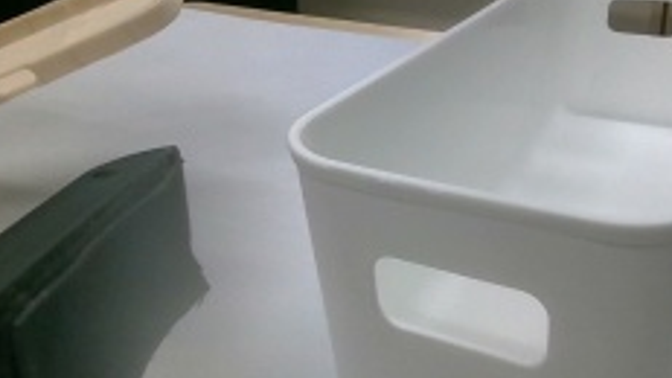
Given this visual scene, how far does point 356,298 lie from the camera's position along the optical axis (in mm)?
161

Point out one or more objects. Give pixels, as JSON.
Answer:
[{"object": "white bin", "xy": [525, 199]}, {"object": "case", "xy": [16, 50]}]

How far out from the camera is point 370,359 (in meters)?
0.170

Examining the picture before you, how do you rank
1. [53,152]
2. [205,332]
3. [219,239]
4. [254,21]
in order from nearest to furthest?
[205,332], [219,239], [53,152], [254,21]

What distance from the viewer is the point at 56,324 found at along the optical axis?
6.7 cm

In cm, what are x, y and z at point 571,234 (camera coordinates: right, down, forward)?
(4.4, 0.9, 11.5)

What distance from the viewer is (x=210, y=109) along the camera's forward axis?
0.437 meters

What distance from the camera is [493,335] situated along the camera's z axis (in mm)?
223

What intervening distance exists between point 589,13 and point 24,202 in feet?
1.049

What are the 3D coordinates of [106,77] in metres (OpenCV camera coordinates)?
(-0.174, -0.088, 0.516)

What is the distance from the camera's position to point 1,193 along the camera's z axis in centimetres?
36.1

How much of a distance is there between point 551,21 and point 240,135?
0.195m

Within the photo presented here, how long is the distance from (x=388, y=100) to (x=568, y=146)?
183 millimetres

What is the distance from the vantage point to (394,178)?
0.437ft

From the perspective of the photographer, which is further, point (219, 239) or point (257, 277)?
point (219, 239)

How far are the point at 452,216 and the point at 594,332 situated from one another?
0.037m

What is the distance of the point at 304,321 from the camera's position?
24.5cm

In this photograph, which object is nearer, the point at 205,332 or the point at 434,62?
the point at 434,62
